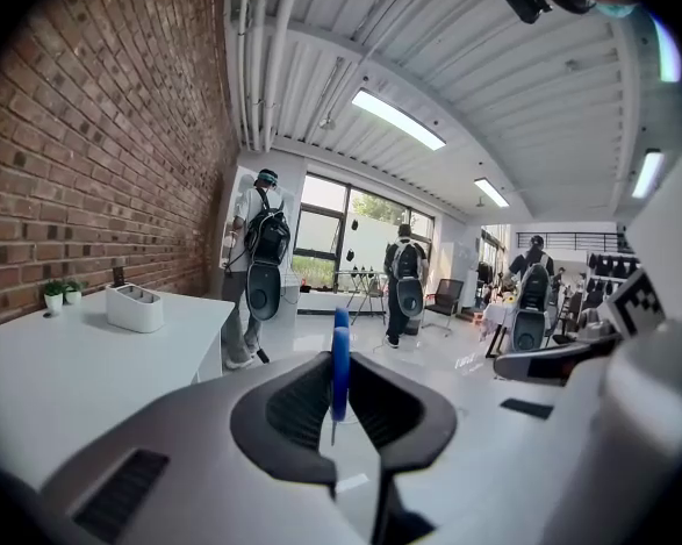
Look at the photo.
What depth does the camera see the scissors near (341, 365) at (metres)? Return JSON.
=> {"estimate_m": 0.09}
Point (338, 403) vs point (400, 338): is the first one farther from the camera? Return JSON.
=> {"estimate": false}
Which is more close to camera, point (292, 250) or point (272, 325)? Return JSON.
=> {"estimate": "point (272, 325)"}
